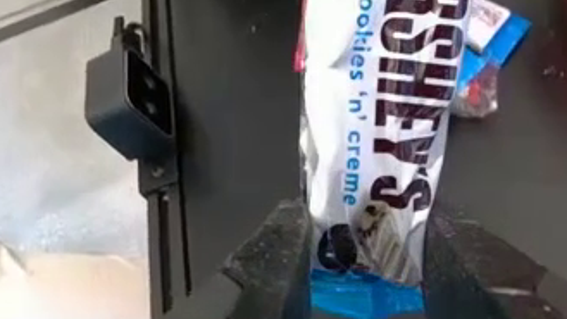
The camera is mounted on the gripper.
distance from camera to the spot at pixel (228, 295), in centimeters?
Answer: 6.8 centimeters
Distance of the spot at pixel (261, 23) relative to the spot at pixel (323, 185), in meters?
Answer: 0.275 meters
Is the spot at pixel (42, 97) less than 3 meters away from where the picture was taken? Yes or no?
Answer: Yes
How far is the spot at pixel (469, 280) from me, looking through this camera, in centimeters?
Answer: 7.7 centimeters
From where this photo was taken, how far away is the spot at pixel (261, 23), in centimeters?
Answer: 35.8 centimeters
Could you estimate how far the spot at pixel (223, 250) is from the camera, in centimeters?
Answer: 28.6 centimeters
